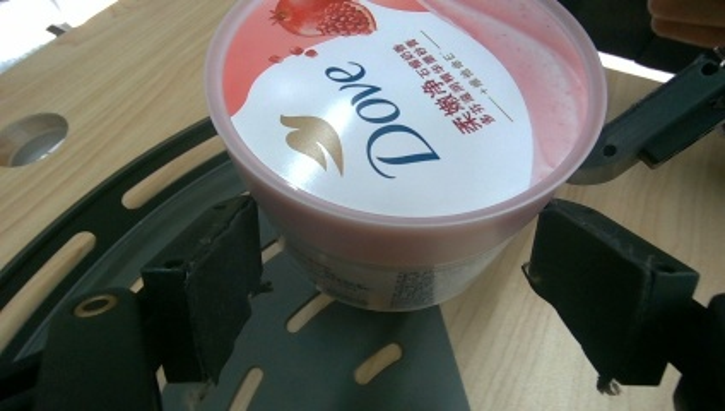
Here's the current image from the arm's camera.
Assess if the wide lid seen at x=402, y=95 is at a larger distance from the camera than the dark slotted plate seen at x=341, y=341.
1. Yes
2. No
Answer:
2. No
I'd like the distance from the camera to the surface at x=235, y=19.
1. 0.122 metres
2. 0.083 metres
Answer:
2. 0.083 metres
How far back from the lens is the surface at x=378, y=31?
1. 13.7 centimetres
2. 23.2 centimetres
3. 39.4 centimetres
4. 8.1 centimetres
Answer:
4. 8.1 centimetres
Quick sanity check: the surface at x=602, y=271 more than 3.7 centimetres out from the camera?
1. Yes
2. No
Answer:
1. Yes
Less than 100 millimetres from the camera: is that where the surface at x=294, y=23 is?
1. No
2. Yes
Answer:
2. Yes
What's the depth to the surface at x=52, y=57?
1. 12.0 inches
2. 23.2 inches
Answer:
1. 12.0 inches
